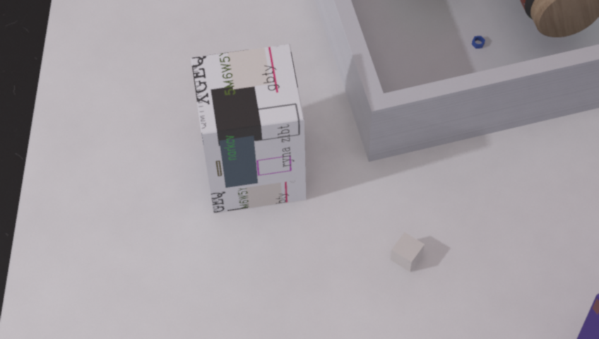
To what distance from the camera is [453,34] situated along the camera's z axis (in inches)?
42.58

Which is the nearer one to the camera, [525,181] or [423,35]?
[525,181]

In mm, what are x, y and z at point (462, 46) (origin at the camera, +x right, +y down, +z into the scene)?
(135, -101, 1075)

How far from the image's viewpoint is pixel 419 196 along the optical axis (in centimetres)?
101.0

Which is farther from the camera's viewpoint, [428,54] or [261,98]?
[428,54]

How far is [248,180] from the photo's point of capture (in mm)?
969

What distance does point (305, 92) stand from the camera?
3.476 ft

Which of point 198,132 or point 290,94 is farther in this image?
point 198,132

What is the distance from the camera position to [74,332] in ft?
3.145

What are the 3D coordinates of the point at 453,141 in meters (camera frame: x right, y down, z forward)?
(0.122, -0.022, 1.033)

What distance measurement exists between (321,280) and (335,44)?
20.0cm

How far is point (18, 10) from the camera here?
1.933 metres

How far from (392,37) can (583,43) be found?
0.519ft

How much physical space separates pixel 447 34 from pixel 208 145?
26.8 cm

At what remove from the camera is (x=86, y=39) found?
3.572 ft

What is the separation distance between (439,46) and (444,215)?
15.6 centimetres

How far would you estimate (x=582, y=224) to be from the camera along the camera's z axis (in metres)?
0.996
